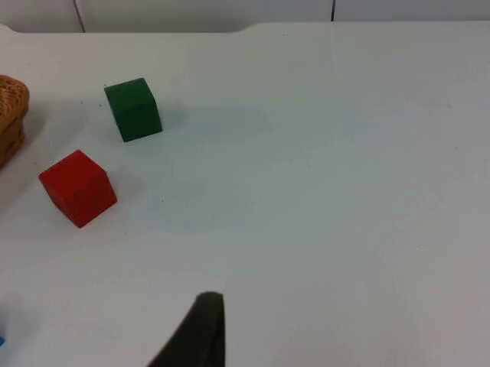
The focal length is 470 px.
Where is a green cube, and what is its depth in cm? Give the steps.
Location: (132, 101)
Opposite edges: (125, 82), (143, 136)
Size in the image = √((143 - 125)² + (136 - 82)²) = 57 px
Real size ≈ 6.6 cm
Distance from the camera = focal length · real size / size in the image = 470 · 6.6 / 57 = 54.4 cm
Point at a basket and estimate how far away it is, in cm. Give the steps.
Location: (14, 92)
Opposite edges: (14, 79), (14, 153)
Size in the image = 153 - 79 = 74 px
Real size ≈ 8.5 cm
Distance from the camera = focal length · real size / size in the image = 470 · 8.5 / 74 = 54.0 cm
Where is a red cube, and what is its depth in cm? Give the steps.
Location: (77, 185)
Opposite edges: (60, 160), (99, 214)
Size in the image = √((99 - 60)² + (214 - 160)²) = 67 px
Real size ≈ 6.8 cm
Distance from the camera = focal length · real size / size in the image = 470 · 6.8 / 67 = 47.7 cm
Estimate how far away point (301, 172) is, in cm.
53.0
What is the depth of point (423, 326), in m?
0.409
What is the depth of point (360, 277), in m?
0.441
